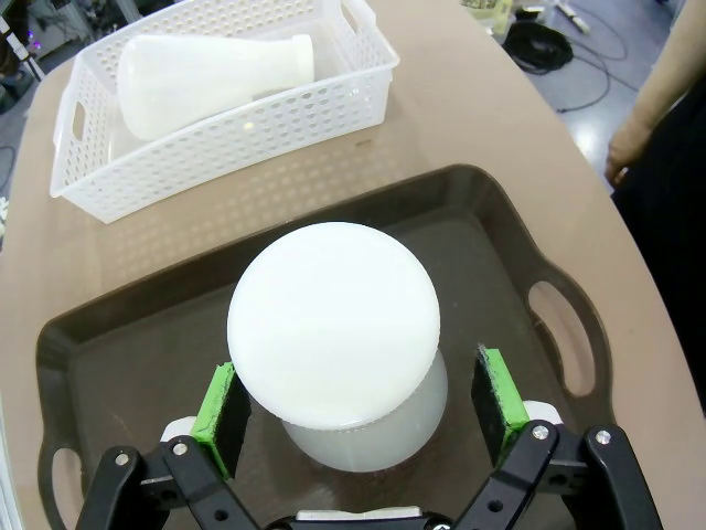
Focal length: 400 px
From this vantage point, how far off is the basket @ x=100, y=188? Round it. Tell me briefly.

I'd say 26 cm.

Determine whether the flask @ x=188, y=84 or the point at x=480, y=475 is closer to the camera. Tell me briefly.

The point at x=480, y=475 is the nearer one.

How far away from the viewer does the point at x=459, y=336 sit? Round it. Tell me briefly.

I'd say 26 cm.

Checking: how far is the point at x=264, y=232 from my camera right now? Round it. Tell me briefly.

About 26 cm.

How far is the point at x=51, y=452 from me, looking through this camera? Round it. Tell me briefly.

It's about 22 cm away.

